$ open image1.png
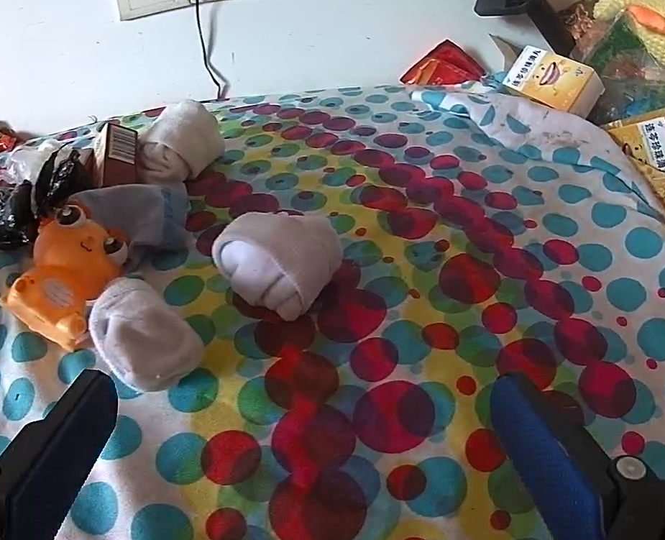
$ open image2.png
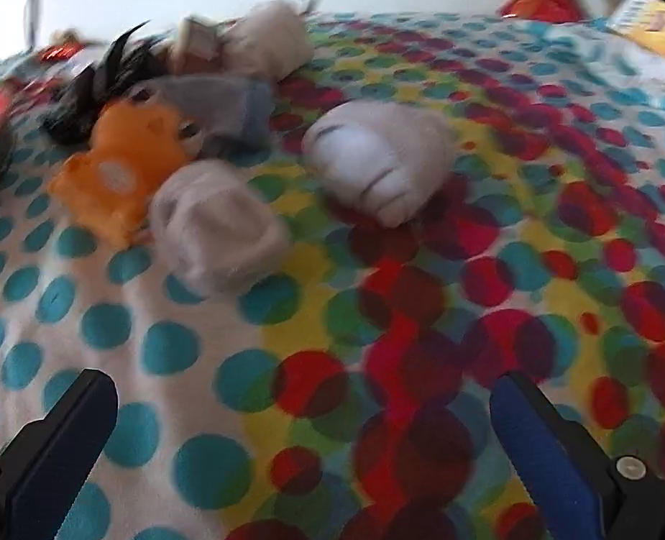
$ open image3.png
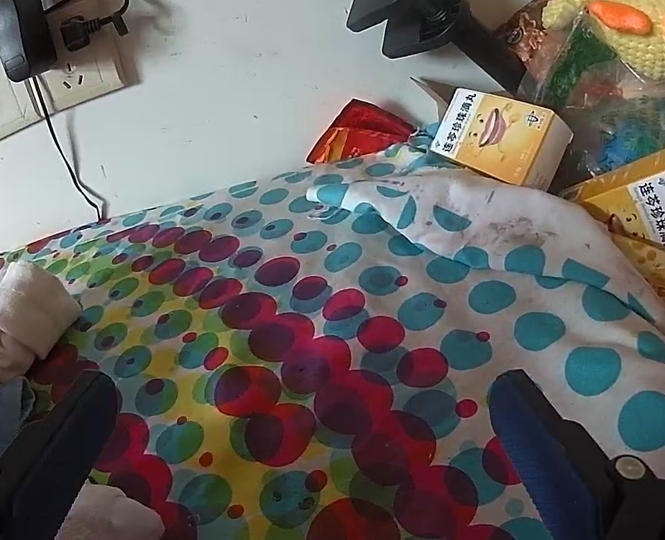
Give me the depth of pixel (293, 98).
35.3 cm

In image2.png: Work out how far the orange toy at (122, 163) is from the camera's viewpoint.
17.4 cm

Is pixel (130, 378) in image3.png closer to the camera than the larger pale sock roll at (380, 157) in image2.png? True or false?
false

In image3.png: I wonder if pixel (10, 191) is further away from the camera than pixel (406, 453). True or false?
true

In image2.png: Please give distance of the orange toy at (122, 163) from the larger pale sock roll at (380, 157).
11.0 cm

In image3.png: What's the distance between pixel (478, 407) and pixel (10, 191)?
43.6 cm

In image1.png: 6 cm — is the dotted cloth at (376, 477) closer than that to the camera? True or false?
false

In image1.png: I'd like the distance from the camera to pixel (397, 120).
39.1 cm

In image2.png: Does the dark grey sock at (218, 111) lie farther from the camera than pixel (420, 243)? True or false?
true

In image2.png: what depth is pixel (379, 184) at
16.5 cm

